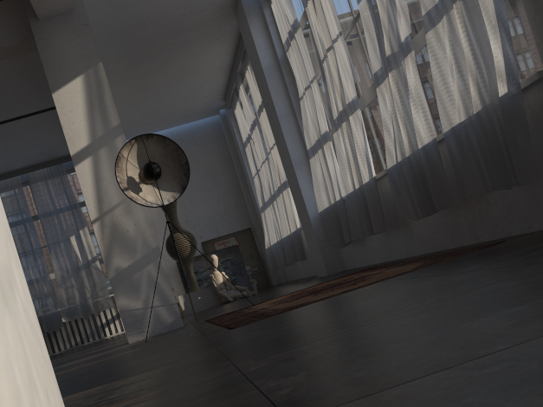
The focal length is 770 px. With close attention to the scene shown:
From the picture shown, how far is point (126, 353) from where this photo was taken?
563 cm

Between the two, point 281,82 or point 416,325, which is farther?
point 281,82

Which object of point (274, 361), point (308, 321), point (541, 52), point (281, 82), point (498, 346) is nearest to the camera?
point (498, 346)

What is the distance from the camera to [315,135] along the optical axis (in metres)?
9.24

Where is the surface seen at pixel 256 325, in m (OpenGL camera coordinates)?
(-0.08, -0.66, -4.15)

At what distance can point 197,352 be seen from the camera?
344 centimetres

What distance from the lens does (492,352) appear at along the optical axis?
1.29 metres

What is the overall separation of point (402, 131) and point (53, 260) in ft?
38.3

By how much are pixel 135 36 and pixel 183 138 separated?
6306mm

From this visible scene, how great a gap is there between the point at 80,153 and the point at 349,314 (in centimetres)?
556

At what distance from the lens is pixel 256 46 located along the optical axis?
34.4 ft

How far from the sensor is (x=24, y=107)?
12.4 metres

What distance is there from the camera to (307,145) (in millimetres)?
9735

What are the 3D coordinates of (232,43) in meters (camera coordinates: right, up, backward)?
(-0.63, 2.55, -12.54)

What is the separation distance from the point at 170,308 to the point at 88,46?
2.85 metres

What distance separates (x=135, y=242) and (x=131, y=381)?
4956 millimetres

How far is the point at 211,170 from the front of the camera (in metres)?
17.1

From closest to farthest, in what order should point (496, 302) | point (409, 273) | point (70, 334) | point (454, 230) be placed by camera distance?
point (496, 302), point (409, 273), point (454, 230), point (70, 334)

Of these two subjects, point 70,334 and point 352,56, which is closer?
point 352,56

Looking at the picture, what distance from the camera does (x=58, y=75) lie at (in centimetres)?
801

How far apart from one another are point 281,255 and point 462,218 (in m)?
8.22

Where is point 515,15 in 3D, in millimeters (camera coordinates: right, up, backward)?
(1438, 1105, -4631)

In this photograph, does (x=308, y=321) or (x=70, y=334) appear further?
(x=70, y=334)
